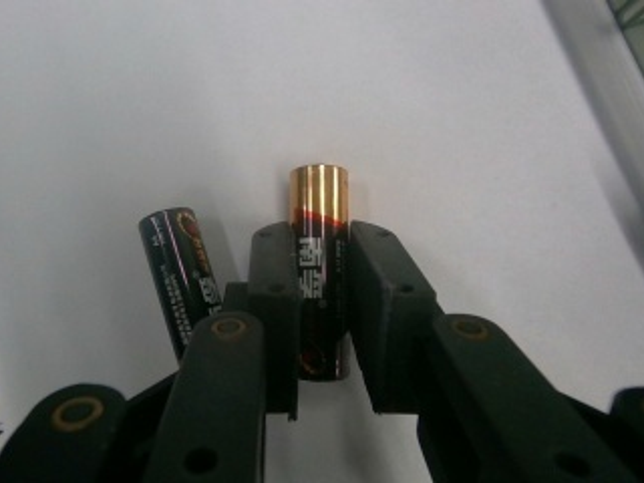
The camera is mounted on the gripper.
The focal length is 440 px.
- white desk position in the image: (103, 121)
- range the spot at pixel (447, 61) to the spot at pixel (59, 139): 10.9 centimetres
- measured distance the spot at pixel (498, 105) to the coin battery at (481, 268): can't see any coin battery
